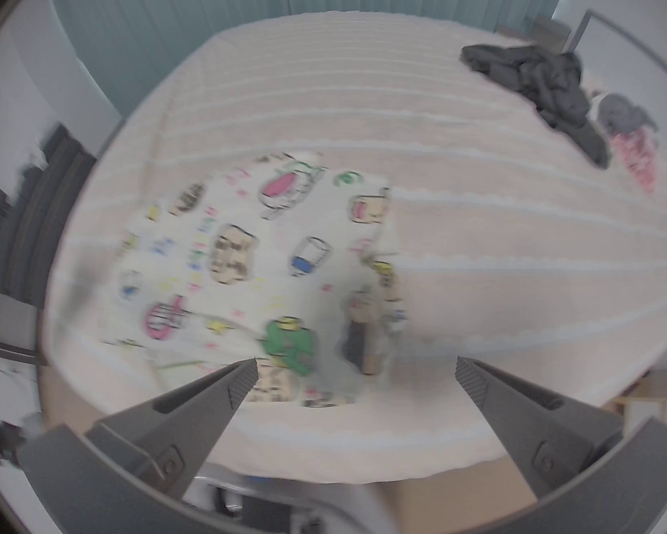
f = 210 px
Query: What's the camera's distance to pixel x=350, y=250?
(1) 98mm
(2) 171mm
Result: 2
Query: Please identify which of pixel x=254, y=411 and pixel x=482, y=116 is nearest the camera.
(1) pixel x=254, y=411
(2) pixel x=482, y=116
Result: 1
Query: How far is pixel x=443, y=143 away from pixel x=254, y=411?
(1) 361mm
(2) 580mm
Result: 1
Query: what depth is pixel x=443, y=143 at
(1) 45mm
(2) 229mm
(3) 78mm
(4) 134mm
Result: 2
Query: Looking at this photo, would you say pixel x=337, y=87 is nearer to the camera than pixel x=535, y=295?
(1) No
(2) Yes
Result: 1
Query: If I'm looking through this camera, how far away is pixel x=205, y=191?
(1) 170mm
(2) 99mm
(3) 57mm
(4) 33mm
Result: 1
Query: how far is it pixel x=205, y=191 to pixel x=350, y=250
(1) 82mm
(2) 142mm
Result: 2
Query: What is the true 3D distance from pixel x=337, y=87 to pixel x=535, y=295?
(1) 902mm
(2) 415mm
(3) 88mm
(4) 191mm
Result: 2
